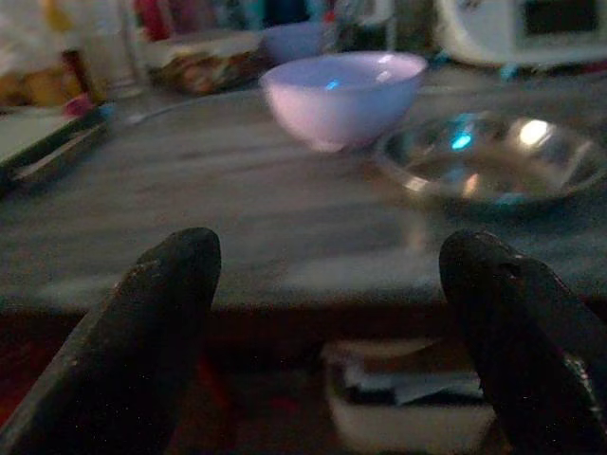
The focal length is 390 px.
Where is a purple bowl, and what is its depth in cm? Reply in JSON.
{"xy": [353, 103], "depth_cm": 30.1}
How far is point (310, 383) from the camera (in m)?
0.917
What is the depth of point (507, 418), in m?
0.071
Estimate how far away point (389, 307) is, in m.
0.213
